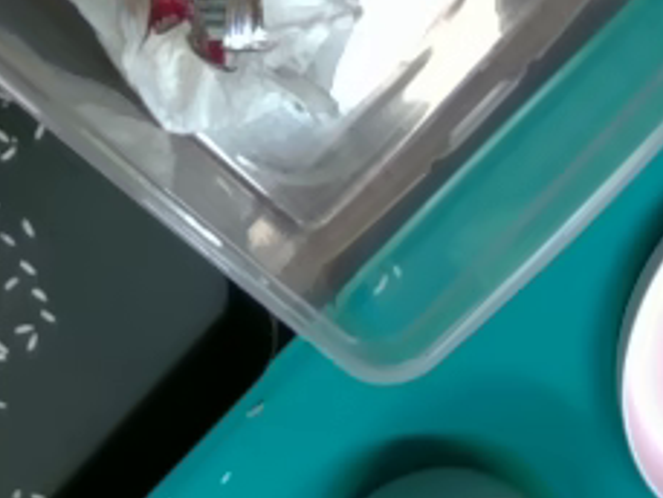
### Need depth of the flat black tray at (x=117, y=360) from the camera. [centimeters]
35.6 centimeters

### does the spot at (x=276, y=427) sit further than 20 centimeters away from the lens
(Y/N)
Y

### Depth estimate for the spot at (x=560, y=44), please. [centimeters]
35.0 centimeters

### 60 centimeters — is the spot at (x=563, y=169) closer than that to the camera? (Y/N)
Y

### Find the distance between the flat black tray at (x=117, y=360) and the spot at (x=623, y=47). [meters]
0.218 meters

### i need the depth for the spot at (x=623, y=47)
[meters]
0.335 meters

